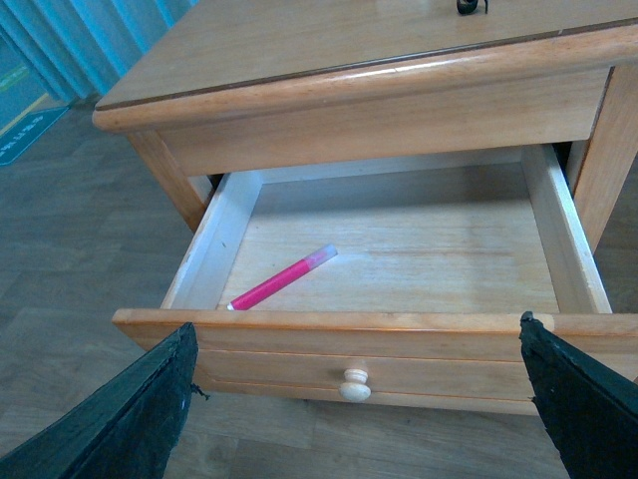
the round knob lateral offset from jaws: right by 0.7 inches
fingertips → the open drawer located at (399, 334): 6.2 inches
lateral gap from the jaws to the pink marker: left by 1.9 inches
